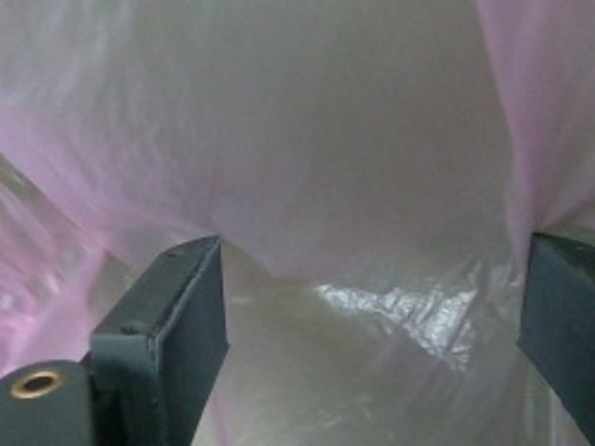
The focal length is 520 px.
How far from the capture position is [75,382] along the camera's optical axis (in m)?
0.07

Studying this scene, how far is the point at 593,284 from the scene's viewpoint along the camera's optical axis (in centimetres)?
7.6

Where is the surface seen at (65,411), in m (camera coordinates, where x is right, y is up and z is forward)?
(-0.026, -0.022, 0.061)

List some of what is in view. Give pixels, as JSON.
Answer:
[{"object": "pink film", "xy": [327, 128]}]

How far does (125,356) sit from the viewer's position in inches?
2.70

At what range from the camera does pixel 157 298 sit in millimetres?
79

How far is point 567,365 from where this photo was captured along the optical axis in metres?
0.08

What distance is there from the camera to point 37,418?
60 mm

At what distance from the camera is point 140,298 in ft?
0.26

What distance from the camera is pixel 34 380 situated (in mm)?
67
